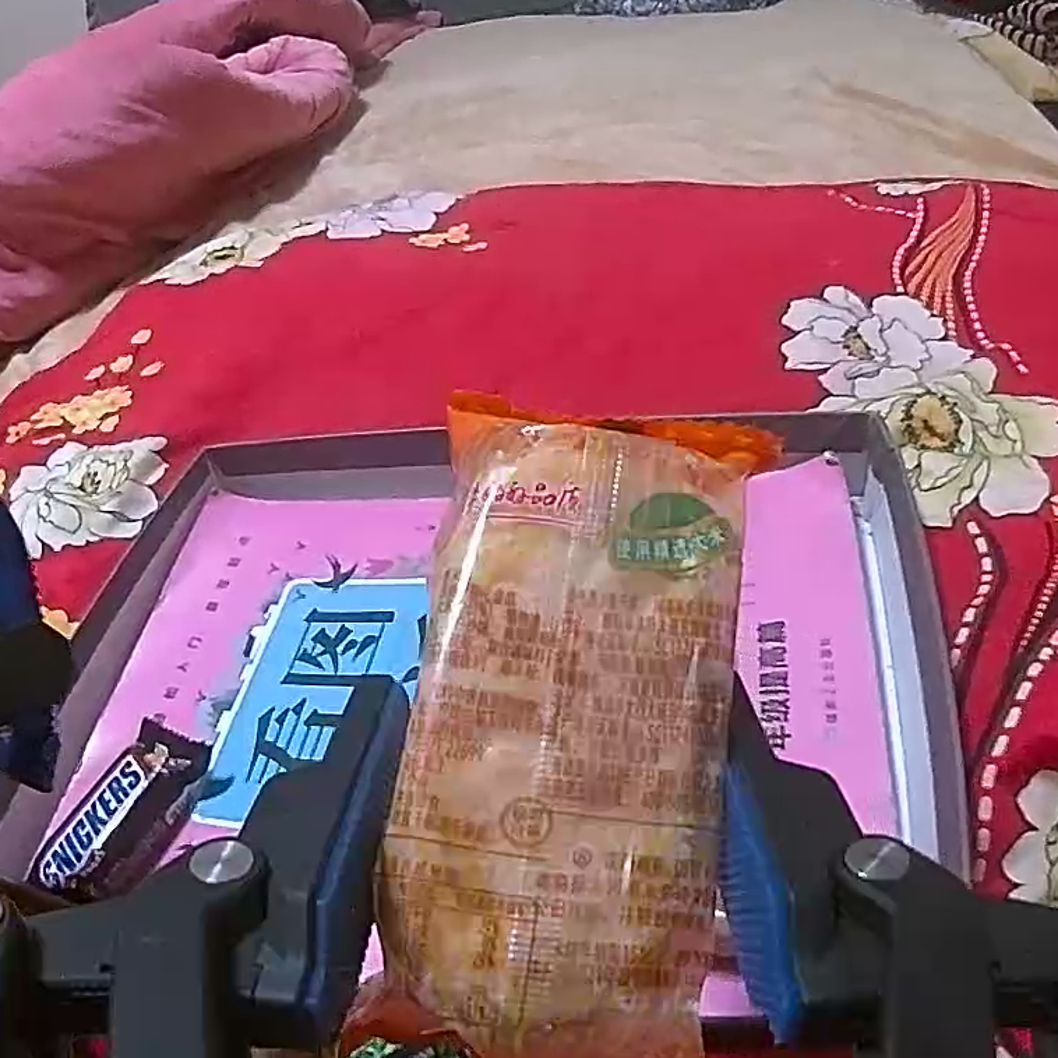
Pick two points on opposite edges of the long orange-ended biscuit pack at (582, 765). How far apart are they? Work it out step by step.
True span ~ 3.7 cm
Edge pixels: (403, 750), (718, 778)
Span in the image = sqrt((718 - 403)**2 + (778 - 750)**2) = 316 px
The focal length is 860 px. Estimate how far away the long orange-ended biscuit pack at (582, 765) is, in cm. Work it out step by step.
Depth = focal length * true span / span in the image = 860 * 3.7 / 316 = 10.1 cm
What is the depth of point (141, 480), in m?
0.40
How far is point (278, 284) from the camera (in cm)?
57.0
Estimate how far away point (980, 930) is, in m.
0.06
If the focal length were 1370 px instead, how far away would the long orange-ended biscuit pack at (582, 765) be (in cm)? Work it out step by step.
Depth = focal length * true span / span in the image = 1370 * 3.7 / 316 = 16.0 cm
